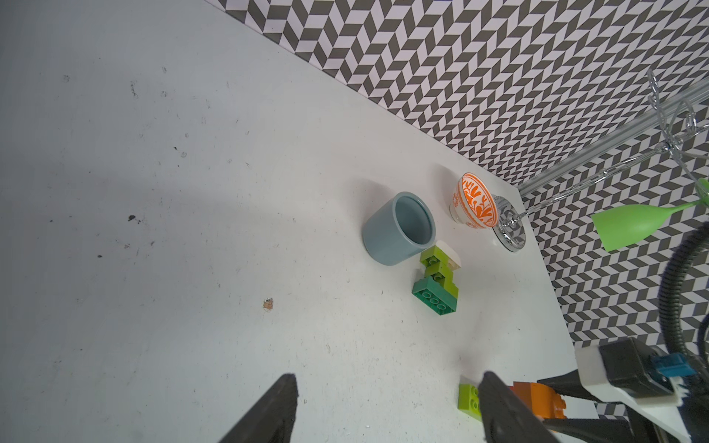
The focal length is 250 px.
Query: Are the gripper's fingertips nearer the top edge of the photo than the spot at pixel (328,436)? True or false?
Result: True.
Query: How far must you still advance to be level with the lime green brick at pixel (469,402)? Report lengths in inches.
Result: Close to 5.8 in.
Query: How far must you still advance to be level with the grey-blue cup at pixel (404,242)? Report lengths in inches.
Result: Close to 8.1 in.
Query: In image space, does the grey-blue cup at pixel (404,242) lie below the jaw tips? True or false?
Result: False.
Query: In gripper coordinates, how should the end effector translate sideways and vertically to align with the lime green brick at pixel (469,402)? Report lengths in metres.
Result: The gripper should go 0.127 m to the right and 0.255 m down.
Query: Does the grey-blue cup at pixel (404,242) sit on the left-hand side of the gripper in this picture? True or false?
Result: false
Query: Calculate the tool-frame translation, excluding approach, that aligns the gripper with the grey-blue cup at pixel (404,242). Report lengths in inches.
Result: Aligning the claw with the grey-blue cup at pixel (404,242) in the gripper frame takes 1.4 in to the right and 2.1 in down.
